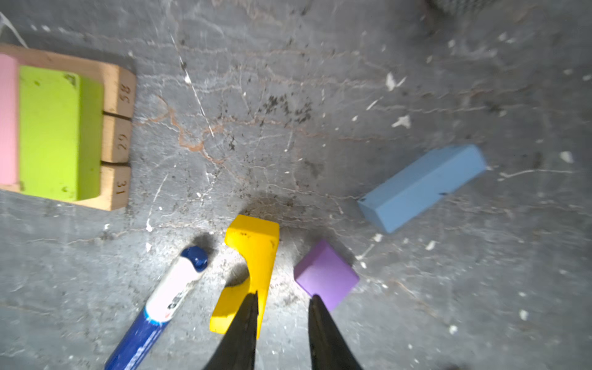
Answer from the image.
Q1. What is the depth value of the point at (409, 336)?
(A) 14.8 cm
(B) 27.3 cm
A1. (A) 14.8 cm

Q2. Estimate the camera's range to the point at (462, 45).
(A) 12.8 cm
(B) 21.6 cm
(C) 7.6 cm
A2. (A) 12.8 cm

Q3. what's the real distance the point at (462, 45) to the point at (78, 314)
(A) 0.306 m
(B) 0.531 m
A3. (A) 0.306 m

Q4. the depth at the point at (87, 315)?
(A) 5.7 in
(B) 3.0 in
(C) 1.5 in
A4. (A) 5.7 in

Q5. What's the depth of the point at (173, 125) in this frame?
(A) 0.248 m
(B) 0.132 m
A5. (B) 0.132 m

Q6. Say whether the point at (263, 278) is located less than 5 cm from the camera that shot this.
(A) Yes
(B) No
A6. (B) No

